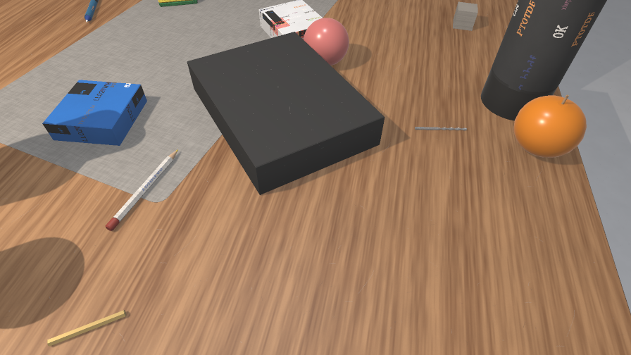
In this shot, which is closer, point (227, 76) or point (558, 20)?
point (558, 20)

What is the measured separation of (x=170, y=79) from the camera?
0.521 metres

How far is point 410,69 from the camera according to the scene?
0.545 meters

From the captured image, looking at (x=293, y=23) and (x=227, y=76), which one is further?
(x=293, y=23)

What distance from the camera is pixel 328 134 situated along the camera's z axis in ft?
1.295

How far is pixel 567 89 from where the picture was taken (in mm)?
1535

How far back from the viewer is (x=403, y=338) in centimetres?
30.5

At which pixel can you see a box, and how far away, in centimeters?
[284,109], 41.9 centimeters

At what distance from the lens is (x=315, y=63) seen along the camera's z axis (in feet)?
1.567

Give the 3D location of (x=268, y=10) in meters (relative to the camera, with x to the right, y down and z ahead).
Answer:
(-0.070, -0.250, 0.592)

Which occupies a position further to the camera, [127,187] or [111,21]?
[111,21]

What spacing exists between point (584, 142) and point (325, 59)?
1212 millimetres

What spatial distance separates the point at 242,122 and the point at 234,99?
4.0 centimetres

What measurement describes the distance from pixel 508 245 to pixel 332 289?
168 millimetres

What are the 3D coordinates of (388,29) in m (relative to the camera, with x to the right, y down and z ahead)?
(0.113, -0.229, 0.615)

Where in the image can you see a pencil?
[139,192]

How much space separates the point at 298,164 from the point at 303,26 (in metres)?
0.262

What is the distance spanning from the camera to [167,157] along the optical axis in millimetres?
418

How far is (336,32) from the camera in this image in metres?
0.503
